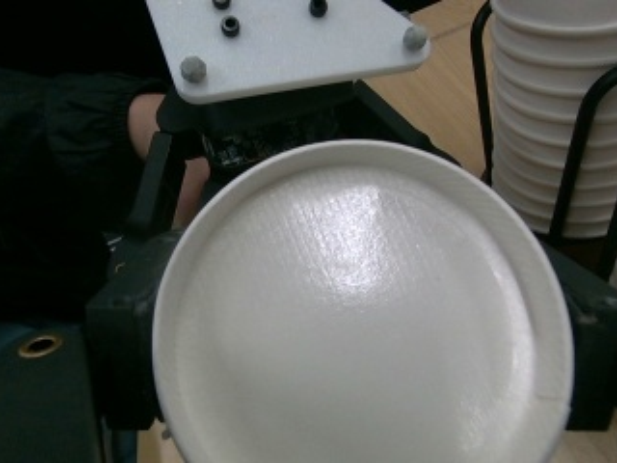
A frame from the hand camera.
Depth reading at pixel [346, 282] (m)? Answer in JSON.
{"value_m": 0.076}
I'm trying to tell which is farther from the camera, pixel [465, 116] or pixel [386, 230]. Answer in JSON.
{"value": "pixel [465, 116]"}
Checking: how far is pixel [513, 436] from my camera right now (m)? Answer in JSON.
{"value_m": 0.068}
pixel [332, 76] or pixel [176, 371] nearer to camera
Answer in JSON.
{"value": "pixel [176, 371]"}
